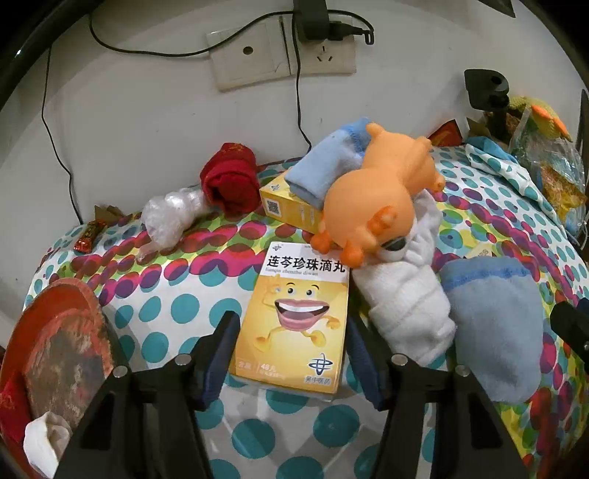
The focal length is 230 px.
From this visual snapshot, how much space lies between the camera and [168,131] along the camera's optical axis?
22.2cm

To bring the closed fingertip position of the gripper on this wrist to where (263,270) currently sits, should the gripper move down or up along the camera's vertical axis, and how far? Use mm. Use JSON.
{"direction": "up", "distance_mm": 25}

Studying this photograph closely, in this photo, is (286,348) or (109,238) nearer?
(286,348)

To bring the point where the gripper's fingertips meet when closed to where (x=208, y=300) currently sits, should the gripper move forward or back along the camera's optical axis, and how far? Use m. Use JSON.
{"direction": "forward", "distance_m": 0.027}

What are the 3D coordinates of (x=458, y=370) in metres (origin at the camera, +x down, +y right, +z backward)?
(0.043, 0.062, -0.058)

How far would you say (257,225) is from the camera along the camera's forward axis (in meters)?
0.206

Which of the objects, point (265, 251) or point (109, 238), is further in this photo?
point (109, 238)

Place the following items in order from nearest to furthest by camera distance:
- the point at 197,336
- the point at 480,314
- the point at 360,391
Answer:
the point at 480,314 < the point at 360,391 < the point at 197,336

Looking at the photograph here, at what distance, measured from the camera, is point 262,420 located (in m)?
0.099

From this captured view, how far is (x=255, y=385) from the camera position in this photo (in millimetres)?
102

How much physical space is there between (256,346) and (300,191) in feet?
0.352

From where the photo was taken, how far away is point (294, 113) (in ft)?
0.803

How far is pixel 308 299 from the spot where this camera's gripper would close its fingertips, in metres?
0.022

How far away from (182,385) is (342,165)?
147 mm

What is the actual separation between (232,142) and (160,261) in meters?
0.170

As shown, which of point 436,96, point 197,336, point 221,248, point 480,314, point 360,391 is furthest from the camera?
point 436,96

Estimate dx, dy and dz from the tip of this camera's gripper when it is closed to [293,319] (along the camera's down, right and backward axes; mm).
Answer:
(-3, 2, 23)

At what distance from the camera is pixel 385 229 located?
9.0 centimetres

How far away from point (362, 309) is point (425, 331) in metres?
0.051

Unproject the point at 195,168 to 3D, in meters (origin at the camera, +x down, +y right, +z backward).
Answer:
(-0.114, -0.127, -0.269)

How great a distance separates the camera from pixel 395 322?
9.4 centimetres

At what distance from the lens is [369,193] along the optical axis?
0.298ft

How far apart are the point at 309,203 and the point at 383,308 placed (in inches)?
3.62

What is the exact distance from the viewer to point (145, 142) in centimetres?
22.1

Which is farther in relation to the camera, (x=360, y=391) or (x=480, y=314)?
(x=360, y=391)

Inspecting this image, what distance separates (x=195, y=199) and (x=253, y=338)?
16.1cm

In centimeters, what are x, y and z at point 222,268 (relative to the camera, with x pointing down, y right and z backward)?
(1.1, -5.5, -17.8)
